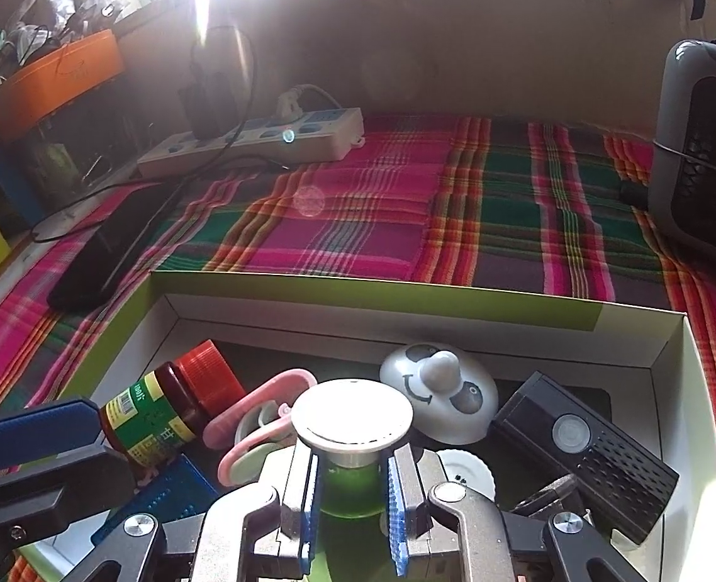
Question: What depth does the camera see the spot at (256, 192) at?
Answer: Around 28.6 cm.

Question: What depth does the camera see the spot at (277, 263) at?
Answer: Around 21.8 cm.

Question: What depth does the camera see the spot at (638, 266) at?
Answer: Around 17.5 cm.

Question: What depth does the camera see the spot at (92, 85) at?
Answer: Around 37.5 cm.

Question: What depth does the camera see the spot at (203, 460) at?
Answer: Around 13.0 cm.

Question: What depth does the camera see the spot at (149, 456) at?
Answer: Around 11.7 cm.

